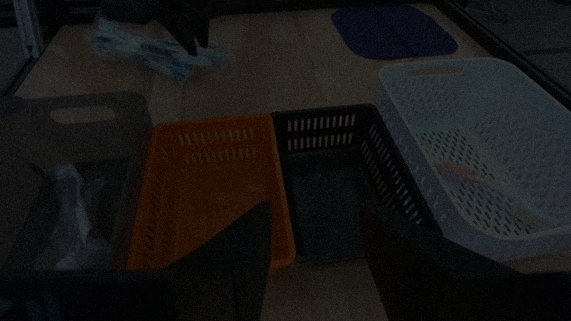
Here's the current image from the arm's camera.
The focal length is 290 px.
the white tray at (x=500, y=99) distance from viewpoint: 30 cm.
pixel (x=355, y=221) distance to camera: 27 cm.
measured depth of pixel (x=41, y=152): 28 cm.
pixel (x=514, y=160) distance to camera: 29 cm.
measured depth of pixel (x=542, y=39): 219 cm.
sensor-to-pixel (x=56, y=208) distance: 27 cm.
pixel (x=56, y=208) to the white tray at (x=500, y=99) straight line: 46 cm.
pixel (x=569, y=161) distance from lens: 24 cm.
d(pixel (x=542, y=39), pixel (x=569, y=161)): 275 cm.
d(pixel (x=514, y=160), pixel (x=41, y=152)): 48 cm.
